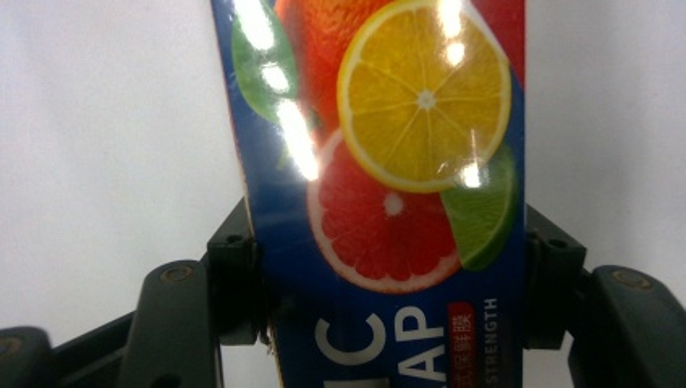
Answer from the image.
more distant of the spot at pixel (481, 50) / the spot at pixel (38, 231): the spot at pixel (38, 231)
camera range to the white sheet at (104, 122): 11.5 centimeters
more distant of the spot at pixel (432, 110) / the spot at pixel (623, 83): the spot at pixel (623, 83)
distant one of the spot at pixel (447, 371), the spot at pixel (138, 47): the spot at pixel (138, 47)
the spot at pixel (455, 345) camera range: 6.3 centimeters
